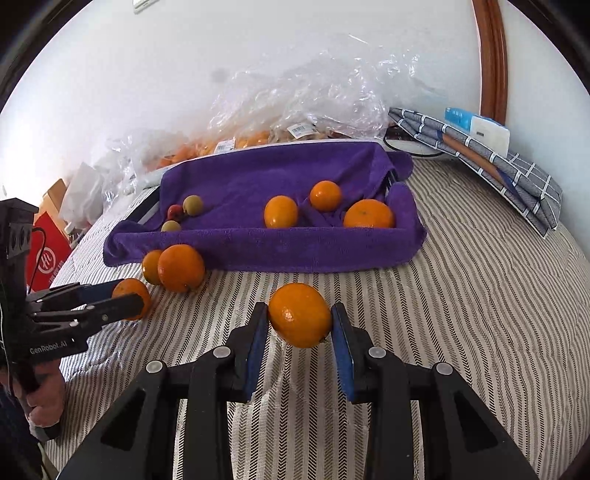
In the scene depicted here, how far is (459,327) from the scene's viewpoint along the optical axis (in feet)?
0.405

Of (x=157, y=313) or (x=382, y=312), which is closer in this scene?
(x=382, y=312)

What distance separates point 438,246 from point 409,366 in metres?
0.145

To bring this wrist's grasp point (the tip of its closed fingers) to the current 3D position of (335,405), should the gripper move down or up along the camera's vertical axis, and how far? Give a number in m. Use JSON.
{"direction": "down", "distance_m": 0.049}

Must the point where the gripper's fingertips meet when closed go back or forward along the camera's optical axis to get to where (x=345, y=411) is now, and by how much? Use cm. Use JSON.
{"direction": "back", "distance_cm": 2.9}

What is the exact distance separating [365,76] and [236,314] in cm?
37.4

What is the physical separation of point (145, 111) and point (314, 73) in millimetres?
441

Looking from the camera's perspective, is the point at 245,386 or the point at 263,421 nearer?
the point at 245,386

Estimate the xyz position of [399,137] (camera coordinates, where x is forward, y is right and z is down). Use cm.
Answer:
(34.1, 17.8, -20.2)

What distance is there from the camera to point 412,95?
0.244 metres

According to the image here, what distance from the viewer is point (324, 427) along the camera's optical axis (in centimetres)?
9.5

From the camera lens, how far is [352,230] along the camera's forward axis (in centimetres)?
15.3

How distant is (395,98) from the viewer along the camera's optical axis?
27.4cm

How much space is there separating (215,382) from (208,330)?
0.333 feet

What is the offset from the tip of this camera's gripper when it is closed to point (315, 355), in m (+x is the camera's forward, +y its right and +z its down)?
(0.001, 0.009, 0.027)

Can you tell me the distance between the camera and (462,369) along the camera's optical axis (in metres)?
0.101

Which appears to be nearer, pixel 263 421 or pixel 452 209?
pixel 263 421

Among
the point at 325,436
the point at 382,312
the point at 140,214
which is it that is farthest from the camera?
the point at 140,214

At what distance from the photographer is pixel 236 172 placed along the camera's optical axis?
33.4 centimetres

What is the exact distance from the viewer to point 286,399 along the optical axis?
110mm

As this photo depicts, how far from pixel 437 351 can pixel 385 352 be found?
0.071 metres

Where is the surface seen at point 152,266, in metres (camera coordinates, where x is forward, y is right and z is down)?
(0.178, -0.136, 0.014)

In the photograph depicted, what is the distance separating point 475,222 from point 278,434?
0.865 feet

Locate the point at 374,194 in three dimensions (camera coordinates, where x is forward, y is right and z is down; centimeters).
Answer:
(22.2, 7.8, -5.9)

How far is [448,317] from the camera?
5.15 inches

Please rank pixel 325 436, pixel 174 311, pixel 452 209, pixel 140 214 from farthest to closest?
pixel 140 214 > pixel 452 209 > pixel 174 311 > pixel 325 436

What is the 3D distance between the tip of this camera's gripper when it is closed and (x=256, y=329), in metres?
0.040
